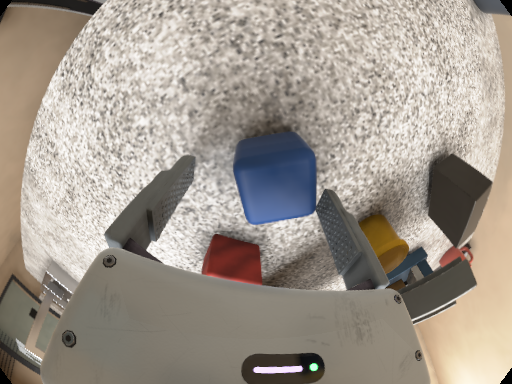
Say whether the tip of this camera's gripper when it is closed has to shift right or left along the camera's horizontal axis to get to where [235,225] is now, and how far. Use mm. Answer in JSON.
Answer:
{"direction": "left", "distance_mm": 26}

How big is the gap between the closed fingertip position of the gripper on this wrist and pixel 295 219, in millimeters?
83

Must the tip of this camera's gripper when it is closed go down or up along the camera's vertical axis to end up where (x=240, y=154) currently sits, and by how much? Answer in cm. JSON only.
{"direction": "up", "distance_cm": 1.9}

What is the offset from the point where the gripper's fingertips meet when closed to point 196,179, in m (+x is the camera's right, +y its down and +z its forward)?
(-0.060, -0.006, 0.028)

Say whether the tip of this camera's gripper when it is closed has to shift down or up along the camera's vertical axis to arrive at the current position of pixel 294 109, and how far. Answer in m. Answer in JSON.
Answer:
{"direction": "up", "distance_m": 0.063}

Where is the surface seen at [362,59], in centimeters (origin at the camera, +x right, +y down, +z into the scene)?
(9.3, -11.6, 11.6)

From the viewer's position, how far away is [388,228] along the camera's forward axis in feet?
0.620

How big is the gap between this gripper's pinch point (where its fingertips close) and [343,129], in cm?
9.3

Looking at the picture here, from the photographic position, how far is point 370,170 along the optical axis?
0.580 feet

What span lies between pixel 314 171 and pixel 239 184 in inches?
1.92

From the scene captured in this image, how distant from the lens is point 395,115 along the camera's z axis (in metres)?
0.143

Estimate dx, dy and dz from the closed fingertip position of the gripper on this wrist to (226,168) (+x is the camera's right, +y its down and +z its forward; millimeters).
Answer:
(-30, -16, 24)

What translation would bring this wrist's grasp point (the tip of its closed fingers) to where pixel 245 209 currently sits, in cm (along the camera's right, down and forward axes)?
(-1.0, 1.8, -1.6)

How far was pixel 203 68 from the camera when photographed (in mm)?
121

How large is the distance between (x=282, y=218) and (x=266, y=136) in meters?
0.065

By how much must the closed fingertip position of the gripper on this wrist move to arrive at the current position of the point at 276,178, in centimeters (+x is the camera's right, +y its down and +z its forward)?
(1.0, -0.2, -3.1)

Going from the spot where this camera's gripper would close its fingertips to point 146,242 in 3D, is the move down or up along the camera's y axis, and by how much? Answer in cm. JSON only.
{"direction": "down", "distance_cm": 3.1}

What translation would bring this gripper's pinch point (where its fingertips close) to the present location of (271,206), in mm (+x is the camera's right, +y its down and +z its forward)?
(8, 16, -19)

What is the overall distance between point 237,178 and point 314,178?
0.050m

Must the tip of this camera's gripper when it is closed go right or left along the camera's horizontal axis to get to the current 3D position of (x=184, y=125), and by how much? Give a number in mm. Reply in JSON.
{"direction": "left", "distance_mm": 64}
